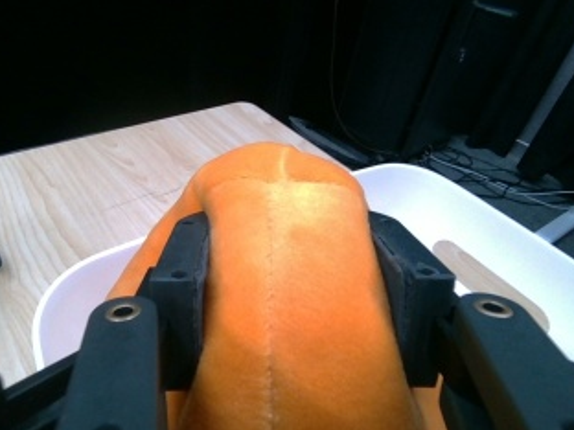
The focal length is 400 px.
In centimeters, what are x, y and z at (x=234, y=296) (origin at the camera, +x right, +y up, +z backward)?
(-1.0, -1.6, -7.7)

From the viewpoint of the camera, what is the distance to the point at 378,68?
149.4 cm

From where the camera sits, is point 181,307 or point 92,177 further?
point 92,177

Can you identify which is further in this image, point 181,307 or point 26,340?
point 26,340

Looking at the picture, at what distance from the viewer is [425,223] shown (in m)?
0.292

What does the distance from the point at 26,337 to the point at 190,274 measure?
0.963 ft

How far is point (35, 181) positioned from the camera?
42.0 centimetres

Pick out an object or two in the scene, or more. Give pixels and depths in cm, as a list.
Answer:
- orange ball (286, 296): 7.6 cm

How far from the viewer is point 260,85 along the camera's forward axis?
1442 mm

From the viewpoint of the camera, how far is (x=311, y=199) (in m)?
0.094

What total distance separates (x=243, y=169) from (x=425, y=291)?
0.055m

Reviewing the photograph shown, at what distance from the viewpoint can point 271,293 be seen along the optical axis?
3.00 inches

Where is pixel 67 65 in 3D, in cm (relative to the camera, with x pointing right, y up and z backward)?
(-55.1, 37.7, -95.2)

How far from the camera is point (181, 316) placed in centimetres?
7.2

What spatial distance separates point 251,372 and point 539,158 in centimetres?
208.9

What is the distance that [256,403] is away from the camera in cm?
6.7

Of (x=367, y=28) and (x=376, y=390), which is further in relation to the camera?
(x=367, y=28)

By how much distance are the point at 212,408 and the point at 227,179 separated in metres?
0.057
